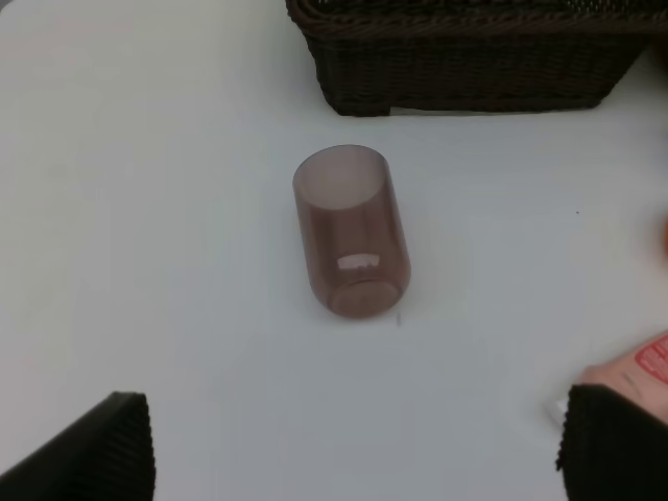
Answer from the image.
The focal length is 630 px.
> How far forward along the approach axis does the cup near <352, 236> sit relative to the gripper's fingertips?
26.8 cm
